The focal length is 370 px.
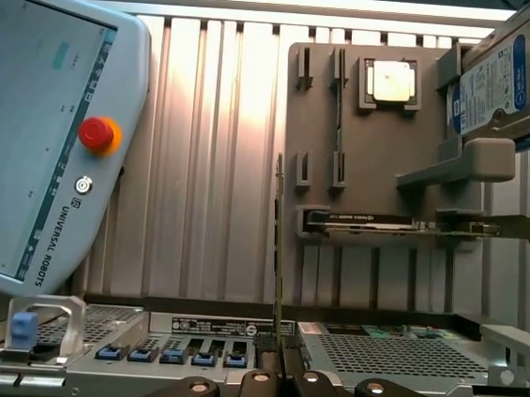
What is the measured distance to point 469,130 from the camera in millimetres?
344

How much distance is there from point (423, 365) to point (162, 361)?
180 millimetres

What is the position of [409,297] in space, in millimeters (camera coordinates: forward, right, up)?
(387, 152, -104)

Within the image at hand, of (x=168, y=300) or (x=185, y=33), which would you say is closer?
(x=168, y=300)

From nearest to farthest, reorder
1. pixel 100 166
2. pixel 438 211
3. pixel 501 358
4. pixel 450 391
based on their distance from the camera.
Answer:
pixel 450 391, pixel 501 358, pixel 100 166, pixel 438 211

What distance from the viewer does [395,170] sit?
38.7 cm

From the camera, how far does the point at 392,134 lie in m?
0.39

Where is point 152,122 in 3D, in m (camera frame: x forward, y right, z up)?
(0.393, -0.120, 0.080)

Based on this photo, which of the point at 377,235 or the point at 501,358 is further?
the point at 377,235

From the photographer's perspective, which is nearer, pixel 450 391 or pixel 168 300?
pixel 450 391

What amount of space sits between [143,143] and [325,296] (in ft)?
0.82

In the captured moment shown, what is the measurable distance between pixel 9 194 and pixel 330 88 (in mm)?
341

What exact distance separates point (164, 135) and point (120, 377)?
0.25m

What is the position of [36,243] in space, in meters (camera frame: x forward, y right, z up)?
(0.350, -0.219, -0.043)

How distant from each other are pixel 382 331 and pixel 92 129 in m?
0.33

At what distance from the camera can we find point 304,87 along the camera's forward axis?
392mm

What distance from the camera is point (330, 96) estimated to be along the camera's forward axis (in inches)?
15.46

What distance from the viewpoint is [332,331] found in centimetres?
33.3

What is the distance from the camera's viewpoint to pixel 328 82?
39.4 centimetres

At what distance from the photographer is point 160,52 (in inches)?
15.70

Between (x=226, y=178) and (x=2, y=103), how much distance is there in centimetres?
23.4

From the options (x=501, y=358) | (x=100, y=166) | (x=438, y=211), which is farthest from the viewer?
(x=438, y=211)

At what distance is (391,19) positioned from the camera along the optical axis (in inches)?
16.45
